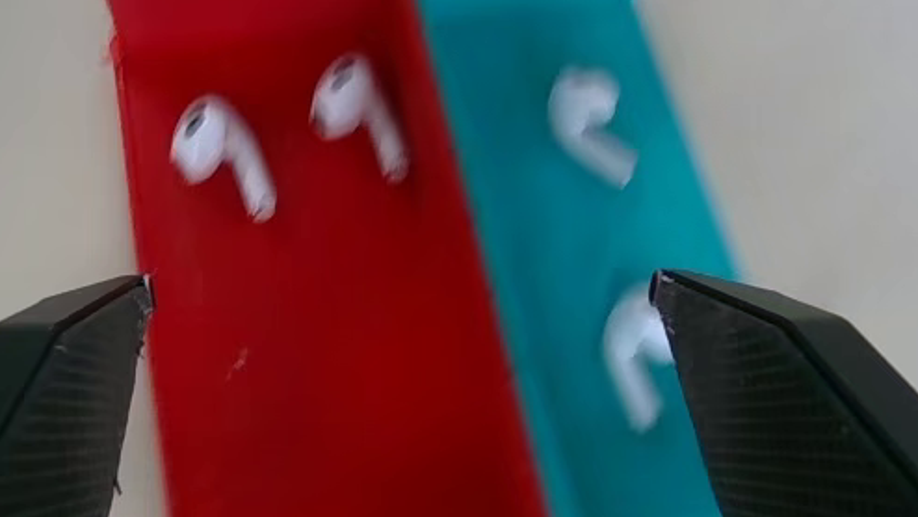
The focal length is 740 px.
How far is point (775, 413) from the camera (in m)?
0.07
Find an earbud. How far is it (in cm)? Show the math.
Pixel: (214, 136)
Edges: (183, 117), (274, 208)
Apparent size = sqrt((274 - 183)^2 + (208 - 117)^2) = 129 px
True size ≈ 3.3 cm
Distance = focal length * true size / apparent size = 740 * 3.3 / 129 = 18.9 cm
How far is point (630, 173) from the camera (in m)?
0.20
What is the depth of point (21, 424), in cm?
6.4
